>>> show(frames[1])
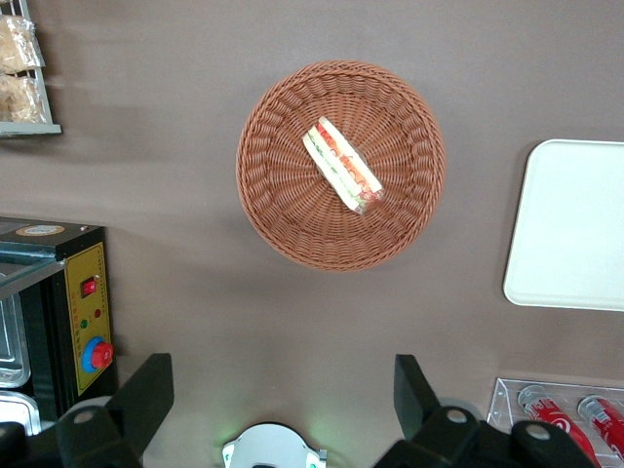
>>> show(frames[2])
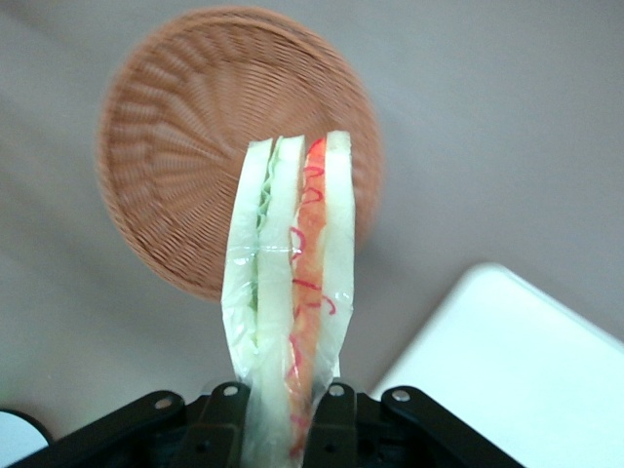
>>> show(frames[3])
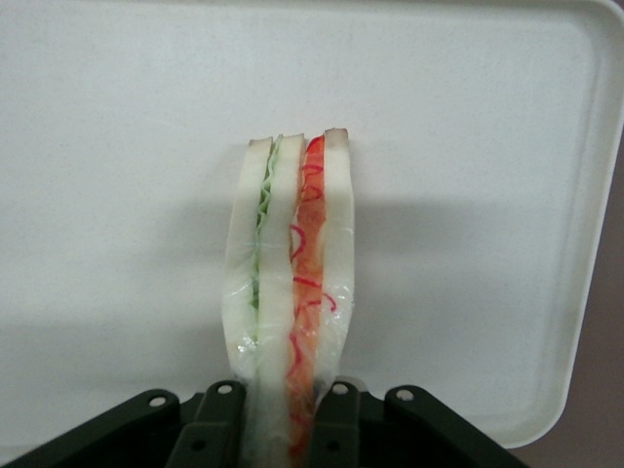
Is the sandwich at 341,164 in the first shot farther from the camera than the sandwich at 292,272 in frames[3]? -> Yes.
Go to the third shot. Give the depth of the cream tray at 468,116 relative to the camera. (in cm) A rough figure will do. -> 20
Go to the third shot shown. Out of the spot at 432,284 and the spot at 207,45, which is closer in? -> spot at 207,45
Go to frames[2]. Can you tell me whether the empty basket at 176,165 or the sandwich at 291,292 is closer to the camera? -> sandwich
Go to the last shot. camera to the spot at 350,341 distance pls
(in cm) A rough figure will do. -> 23
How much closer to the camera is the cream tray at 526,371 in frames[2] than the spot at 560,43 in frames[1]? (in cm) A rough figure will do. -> 7
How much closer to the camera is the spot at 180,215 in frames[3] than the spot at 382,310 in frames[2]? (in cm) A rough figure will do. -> 25
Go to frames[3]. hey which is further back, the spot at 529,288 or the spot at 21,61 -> spot at 529,288
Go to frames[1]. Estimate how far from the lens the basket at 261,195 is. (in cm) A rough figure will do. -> 57
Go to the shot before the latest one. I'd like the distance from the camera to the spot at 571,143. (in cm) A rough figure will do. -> 39
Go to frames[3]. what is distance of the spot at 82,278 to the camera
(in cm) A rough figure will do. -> 20
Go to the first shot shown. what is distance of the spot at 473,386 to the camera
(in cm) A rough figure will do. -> 68
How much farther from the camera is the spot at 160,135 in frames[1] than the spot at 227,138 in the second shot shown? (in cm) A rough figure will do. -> 17
